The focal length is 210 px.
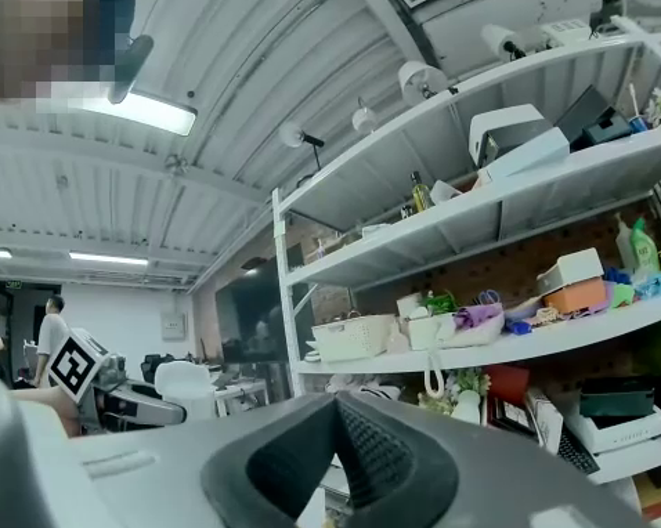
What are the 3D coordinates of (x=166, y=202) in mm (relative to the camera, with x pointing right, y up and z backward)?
(-1953, 783, -2143)

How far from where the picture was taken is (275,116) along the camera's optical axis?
5.162 feet

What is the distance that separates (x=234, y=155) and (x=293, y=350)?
1891mm

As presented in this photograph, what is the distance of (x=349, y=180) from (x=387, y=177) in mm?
204

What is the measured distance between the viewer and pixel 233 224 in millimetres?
2947

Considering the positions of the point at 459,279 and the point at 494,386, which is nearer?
the point at 494,386

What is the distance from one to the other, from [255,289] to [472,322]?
1353 mm

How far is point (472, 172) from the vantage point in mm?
1016

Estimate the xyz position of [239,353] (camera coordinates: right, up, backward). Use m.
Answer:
(-0.750, -0.716, -1.542)

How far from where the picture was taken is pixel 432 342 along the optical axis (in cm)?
59.0

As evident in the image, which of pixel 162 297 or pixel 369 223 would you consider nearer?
pixel 369 223

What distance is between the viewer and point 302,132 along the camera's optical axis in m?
1.16

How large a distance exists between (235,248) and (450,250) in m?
2.67

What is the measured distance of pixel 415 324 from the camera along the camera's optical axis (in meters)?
0.64

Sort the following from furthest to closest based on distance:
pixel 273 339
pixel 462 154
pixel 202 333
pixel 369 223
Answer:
pixel 202 333
pixel 369 223
pixel 273 339
pixel 462 154

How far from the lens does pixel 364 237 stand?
2.486ft

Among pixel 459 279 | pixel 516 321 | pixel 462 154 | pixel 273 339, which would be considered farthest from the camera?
pixel 273 339

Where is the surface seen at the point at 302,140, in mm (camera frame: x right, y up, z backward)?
(-170, 741, -1175)

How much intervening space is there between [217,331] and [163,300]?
1736 mm

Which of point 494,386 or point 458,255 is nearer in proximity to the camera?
point 494,386

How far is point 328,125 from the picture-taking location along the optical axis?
5.740 feet

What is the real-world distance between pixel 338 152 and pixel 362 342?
163.2cm

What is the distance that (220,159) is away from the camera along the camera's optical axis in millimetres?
1847
